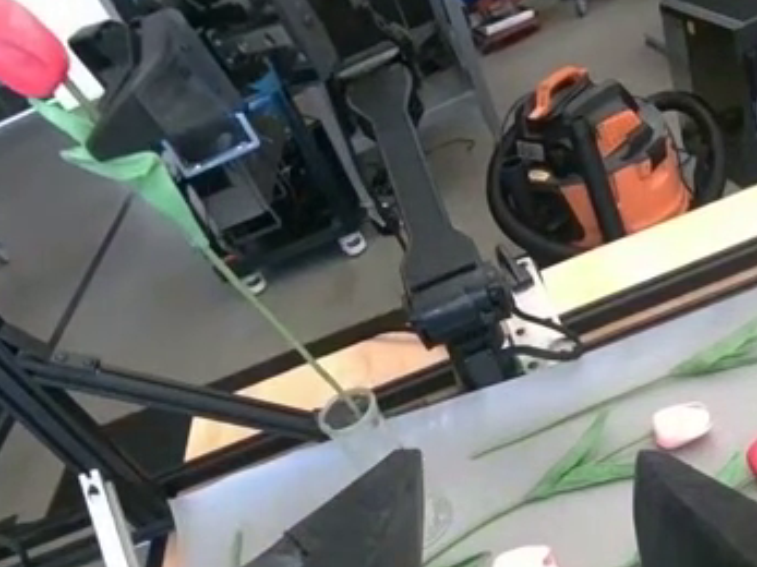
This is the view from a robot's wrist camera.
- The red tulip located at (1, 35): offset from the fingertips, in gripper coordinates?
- Left: 22.2 centimetres, up: 7.9 centimetres and forward: 25.1 centimetres.
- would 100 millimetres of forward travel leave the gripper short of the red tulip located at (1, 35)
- Yes.
